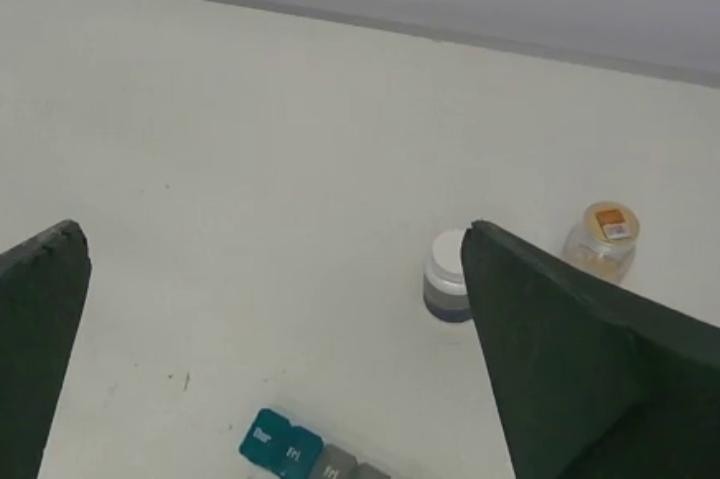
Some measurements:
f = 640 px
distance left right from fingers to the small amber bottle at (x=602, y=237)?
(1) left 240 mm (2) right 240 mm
2
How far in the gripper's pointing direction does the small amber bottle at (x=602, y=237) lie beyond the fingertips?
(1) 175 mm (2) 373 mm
1
